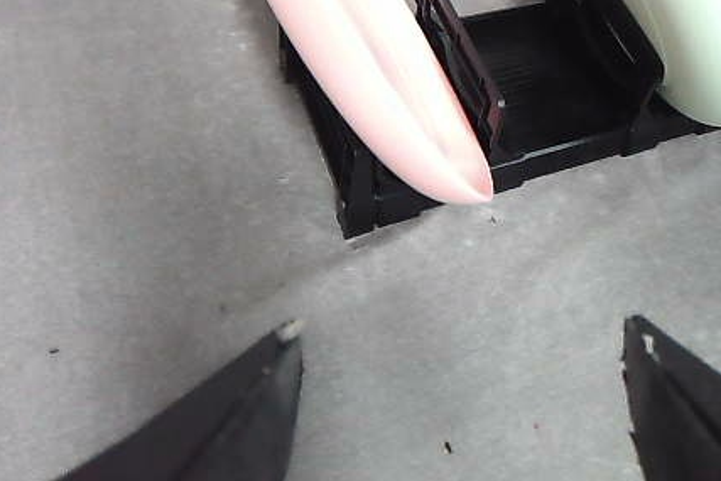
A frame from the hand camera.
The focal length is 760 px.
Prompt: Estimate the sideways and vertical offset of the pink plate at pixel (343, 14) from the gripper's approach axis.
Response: left by 4.3 cm, then up by 2.4 cm

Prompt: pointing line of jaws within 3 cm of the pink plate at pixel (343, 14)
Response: no

